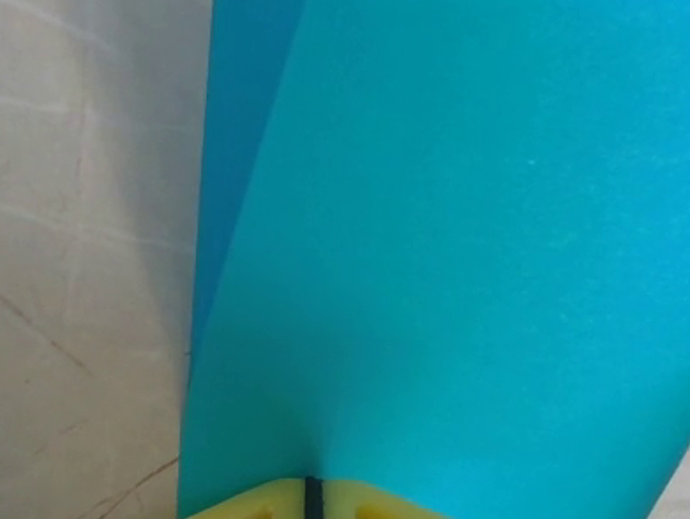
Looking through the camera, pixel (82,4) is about 65 mm away.
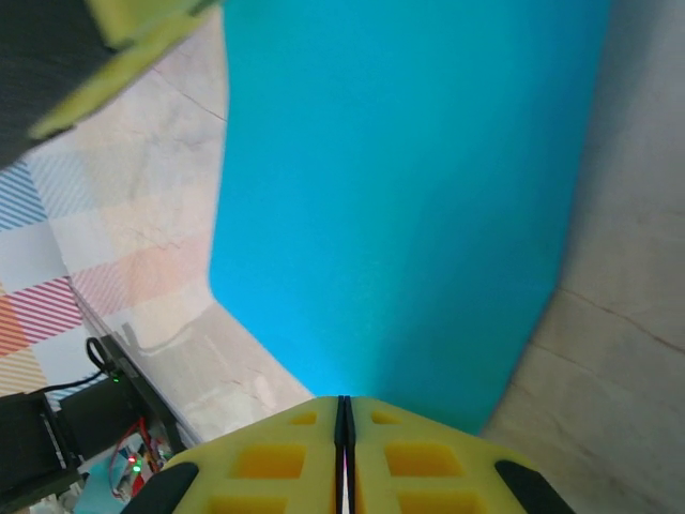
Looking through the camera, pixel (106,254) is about 325 mm away.
